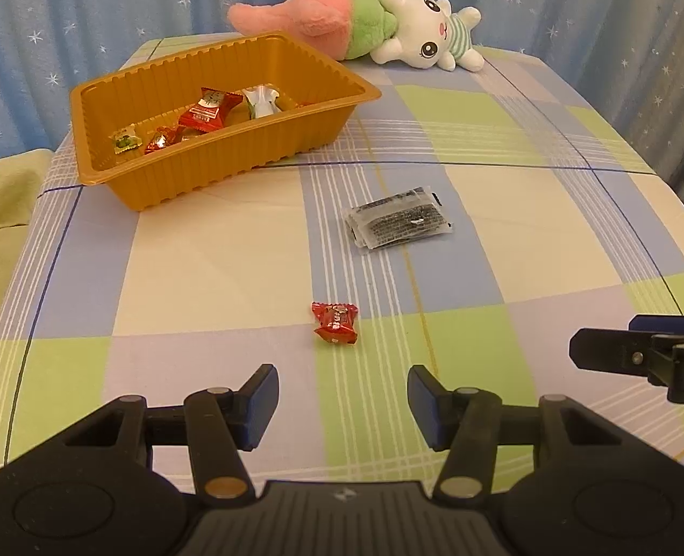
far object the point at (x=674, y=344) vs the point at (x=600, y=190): The point at (x=600, y=190)
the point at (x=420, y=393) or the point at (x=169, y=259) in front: The point at (x=420, y=393)
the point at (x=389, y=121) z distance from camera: 440 mm
